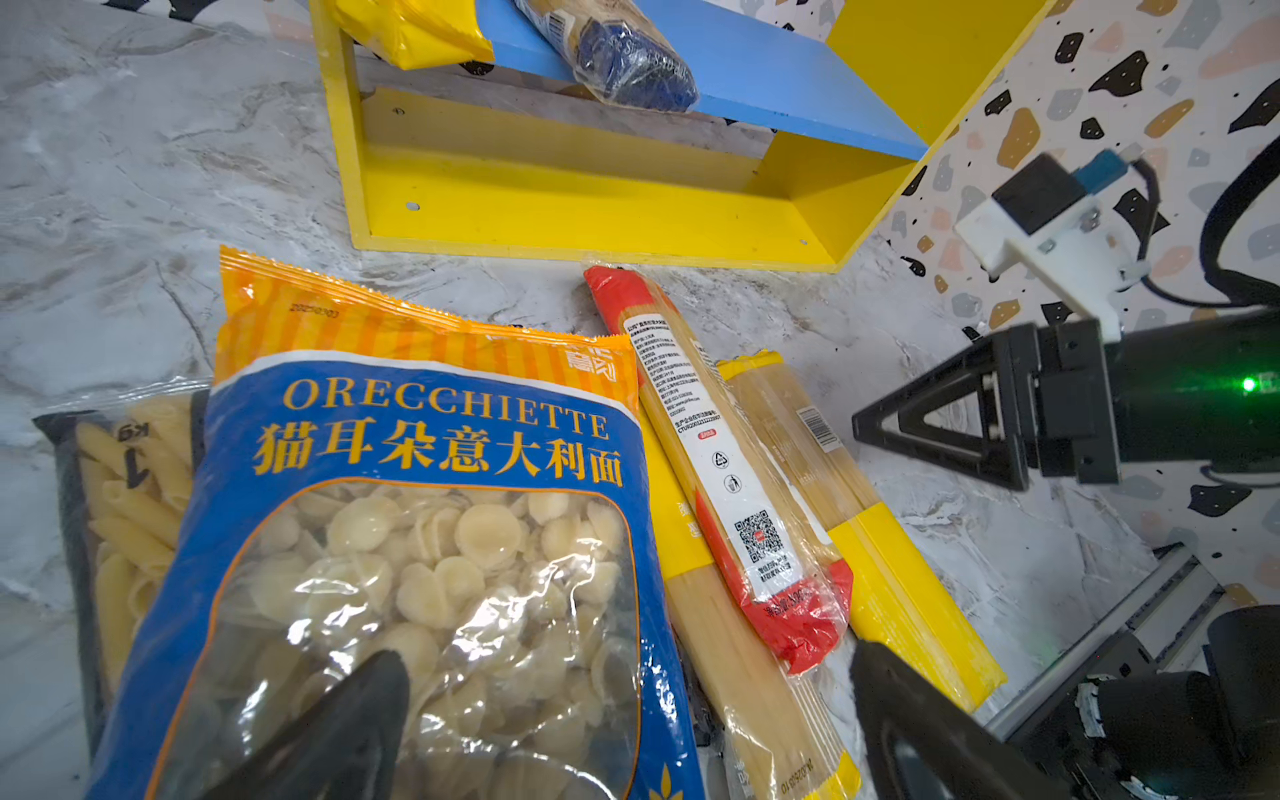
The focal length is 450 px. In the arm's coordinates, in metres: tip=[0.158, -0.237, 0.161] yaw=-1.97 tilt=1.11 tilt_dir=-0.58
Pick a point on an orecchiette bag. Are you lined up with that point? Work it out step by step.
Orecchiette bag: pixel (420, 509)
Where the gripper would land if lowered straight down: (558, 712)
Error right in the image ≈ -0.054 m
Error up in the image ≈ 0.052 m
Image right, in the arm's axes = (cos(yaw), sin(yaw)) = (cos(-1.97), sin(-1.97)) = (-0.389, -0.921)
Image up, in the arm's axes = (-sin(yaw), cos(yaw)) = (0.921, -0.389)
Move = error right × image right + error up × image up = -0.054 × (-0.389, -0.921) + 0.052 × (0.921, -0.389) = (0.069, 0.030) m
New position = tip + move = (0.158, -0.237) + (0.069, 0.030) = (0.227, -0.207) m
Distance to move = √(0.069² + 0.030²) = 0.075 m
Lined up (within 0.02 m)? 0.075 ≥ 0.02, so no
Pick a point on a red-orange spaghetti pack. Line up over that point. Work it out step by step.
Red-orange spaghetti pack: pixel (784, 571)
Where the gripper would land if lowered straight down: (558, 712)
Error right in the image ≈ 0.135 m
Error up in the image ≈ 0.070 m
Image right, in the arm's axes = (cos(yaw), sin(yaw)) = (cos(-1.97), sin(-1.97)) = (-0.389, -0.921)
Image up, in the arm's axes = (-sin(yaw), cos(yaw)) = (0.921, -0.389)
Move = error right × image right + error up × image up = 0.135 × (-0.389, -0.921) + 0.070 × (0.921, -0.389) = (0.012, -0.152) m
New position = tip + move = (0.158, -0.237) + (0.012, -0.152) = (0.170, -0.389) m
Distance to move = √(0.012² + (-0.152)²) = 0.152 m
Lined up to begin with (within 0.02 m)? 0.152 ≥ 0.02, so no
